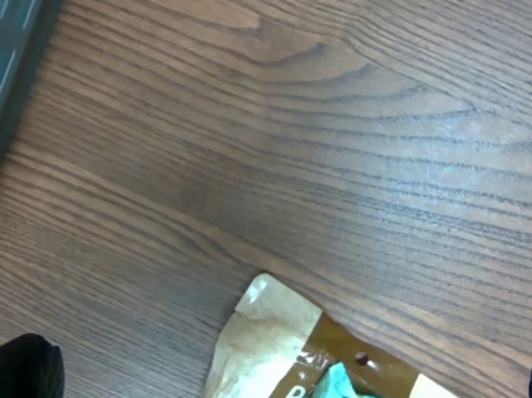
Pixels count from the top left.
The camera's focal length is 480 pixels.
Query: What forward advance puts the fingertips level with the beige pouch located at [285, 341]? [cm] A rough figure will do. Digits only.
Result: 13
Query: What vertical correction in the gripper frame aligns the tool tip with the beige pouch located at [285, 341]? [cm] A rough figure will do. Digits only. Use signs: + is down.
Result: 12
